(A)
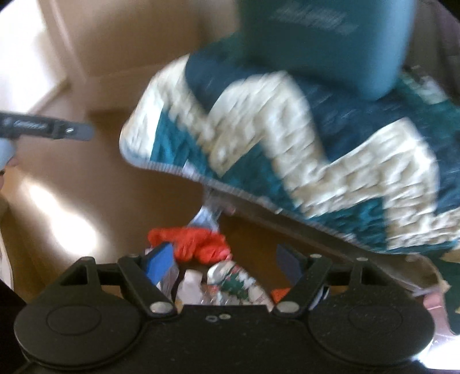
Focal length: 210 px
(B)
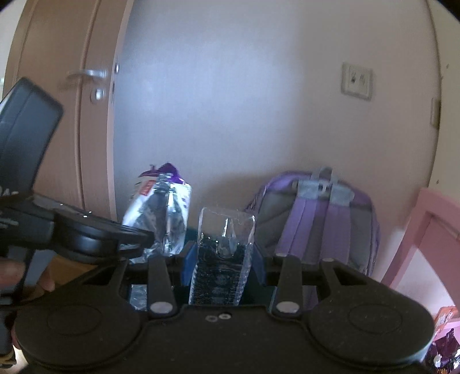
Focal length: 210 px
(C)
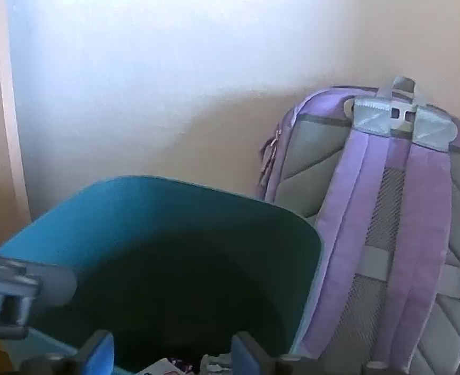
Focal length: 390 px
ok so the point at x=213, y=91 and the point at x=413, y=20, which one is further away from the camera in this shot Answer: the point at x=213, y=91
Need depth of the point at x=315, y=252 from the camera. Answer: 12.1 inches
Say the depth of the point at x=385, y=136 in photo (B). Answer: 16.4 inches
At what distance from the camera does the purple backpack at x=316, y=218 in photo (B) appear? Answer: 16.9 inches
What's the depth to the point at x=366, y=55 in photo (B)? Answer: 14.7 inches
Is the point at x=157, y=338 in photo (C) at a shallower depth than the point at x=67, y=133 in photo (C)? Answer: yes
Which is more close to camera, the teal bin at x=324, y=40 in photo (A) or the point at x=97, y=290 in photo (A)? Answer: the point at x=97, y=290 in photo (A)
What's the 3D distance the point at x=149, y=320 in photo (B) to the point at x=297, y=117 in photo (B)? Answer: 20.8 inches
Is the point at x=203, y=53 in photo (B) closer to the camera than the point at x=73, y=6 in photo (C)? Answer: yes
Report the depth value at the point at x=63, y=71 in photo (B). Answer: 19.6 inches
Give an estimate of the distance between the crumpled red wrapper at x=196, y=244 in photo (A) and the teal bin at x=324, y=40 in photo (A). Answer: 16.5 inches
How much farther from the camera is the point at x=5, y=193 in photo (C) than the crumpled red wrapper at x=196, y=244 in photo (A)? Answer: 8.3 inches
